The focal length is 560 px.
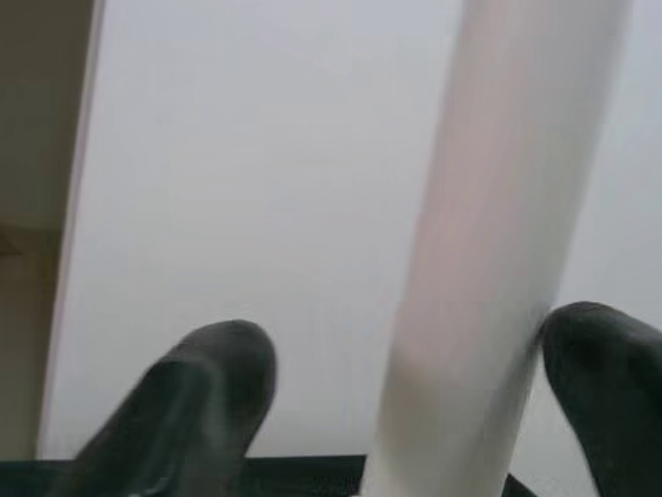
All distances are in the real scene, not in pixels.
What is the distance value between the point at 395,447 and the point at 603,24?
79 millimetres

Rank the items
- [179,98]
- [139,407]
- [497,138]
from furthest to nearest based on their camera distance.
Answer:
1. [179,98]
2. [497,138]
3. [139,407]

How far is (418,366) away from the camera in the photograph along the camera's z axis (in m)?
0.096

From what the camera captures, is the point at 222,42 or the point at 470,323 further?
the point at 222,42

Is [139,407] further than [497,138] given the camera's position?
No

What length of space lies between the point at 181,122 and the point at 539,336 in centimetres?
50.9

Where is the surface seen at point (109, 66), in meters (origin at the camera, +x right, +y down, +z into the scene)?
(-0.202, -0.165, 0.529)

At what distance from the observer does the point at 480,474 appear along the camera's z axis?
0.097m

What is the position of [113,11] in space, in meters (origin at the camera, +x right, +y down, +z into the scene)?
(-0.196, -0.213, 0.526)

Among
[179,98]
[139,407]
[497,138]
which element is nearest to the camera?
[139,407]

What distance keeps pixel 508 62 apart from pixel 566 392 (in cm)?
5.4

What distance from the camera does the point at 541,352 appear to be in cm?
9.9

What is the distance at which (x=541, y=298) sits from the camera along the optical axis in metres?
0.094

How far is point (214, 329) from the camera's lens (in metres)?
0.096

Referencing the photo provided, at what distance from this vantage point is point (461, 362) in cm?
9.3

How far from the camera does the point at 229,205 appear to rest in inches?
22.97

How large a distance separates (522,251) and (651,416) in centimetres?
3.3

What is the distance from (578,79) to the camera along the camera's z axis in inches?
3.39

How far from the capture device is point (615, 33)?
8.7cm

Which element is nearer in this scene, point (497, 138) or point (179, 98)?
point (497, 138)

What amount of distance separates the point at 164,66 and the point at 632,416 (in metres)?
0.543

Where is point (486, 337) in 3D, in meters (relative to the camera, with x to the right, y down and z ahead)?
(0.026, 0.015, 0.092)
